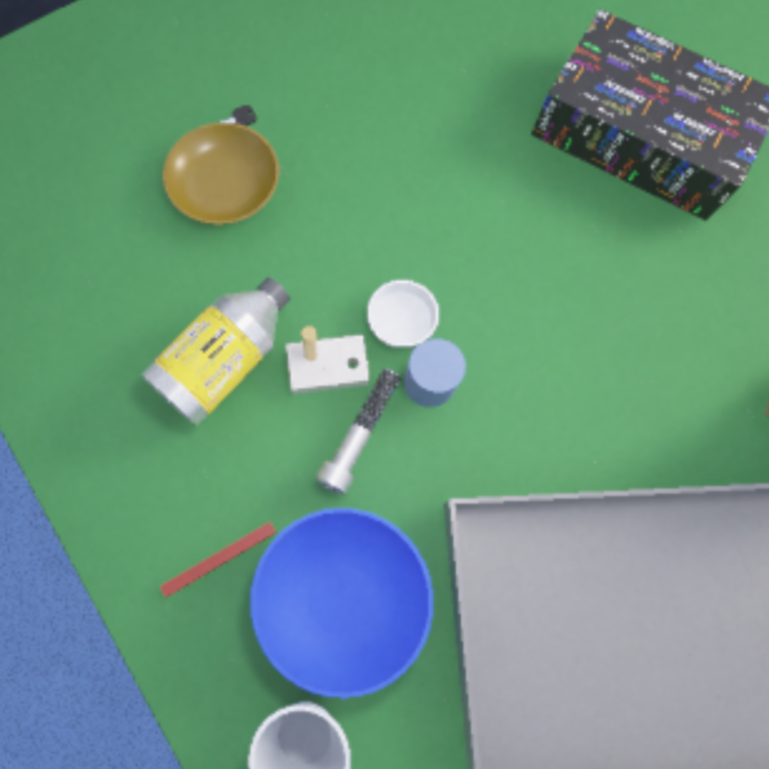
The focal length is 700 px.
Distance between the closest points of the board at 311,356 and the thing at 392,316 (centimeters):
1 cm
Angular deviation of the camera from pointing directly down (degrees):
18°
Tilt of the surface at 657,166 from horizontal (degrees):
90°
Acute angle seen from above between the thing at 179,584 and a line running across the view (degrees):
32°
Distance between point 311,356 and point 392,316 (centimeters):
9 cm
